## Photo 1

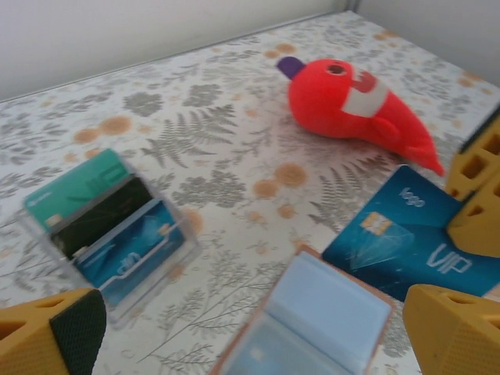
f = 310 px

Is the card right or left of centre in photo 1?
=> Left.
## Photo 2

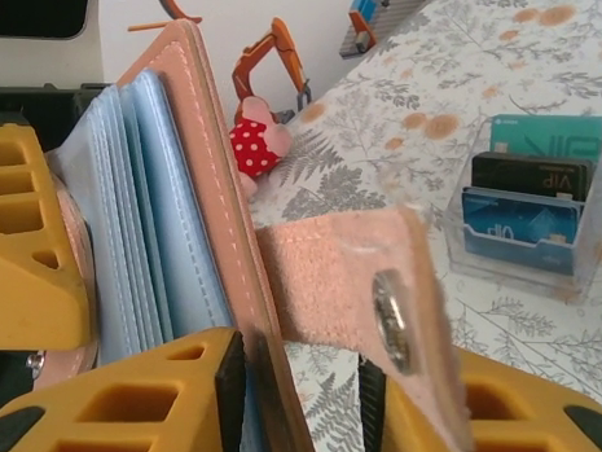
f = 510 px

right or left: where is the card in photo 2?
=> Right.
